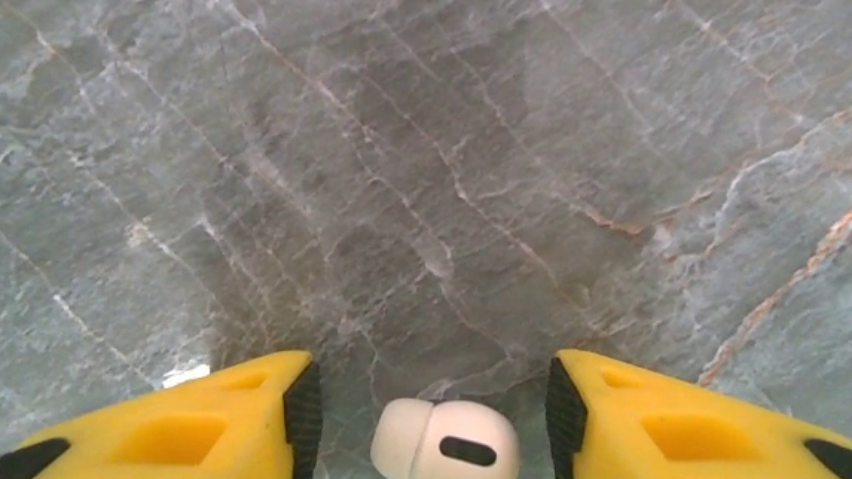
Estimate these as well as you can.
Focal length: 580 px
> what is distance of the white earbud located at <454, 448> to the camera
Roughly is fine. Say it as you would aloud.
three inches
